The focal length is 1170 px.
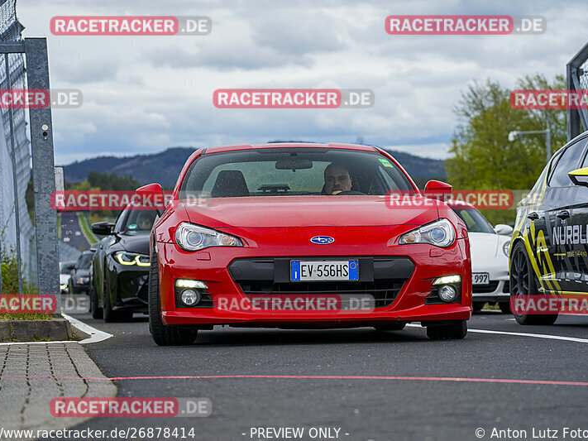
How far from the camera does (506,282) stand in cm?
1434

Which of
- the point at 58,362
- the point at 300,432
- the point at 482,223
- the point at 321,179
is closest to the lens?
the point at 300,432

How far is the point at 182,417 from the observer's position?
183 inches

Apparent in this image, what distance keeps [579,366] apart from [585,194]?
12.0 ft

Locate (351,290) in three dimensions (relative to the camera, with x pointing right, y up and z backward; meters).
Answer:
(0.38, -0.46, -7.72)

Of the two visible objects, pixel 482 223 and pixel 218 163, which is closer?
pixel 218 163

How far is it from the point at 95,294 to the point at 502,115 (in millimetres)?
57021

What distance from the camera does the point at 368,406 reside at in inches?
188

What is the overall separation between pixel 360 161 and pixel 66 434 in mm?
5290

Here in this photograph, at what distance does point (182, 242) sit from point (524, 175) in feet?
205

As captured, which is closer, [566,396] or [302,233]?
[566,396]

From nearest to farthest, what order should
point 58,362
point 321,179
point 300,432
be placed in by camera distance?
1. point 300,432
2. point 58,362
3. point 321,179

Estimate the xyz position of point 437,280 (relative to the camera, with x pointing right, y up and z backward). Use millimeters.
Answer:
(963, -399, -7858)

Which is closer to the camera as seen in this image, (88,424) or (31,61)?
(88,424)

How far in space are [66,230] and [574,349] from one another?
14.7 meters

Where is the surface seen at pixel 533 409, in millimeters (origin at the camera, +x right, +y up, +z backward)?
(948, -745, -4640)

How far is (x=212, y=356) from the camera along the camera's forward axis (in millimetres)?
7141

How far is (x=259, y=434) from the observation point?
423cm

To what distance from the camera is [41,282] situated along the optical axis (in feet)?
33.0

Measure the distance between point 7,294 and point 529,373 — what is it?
6324 millimetres

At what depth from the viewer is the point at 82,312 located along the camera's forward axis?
23.4m

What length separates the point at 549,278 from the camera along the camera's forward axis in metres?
10.3

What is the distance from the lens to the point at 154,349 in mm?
7860
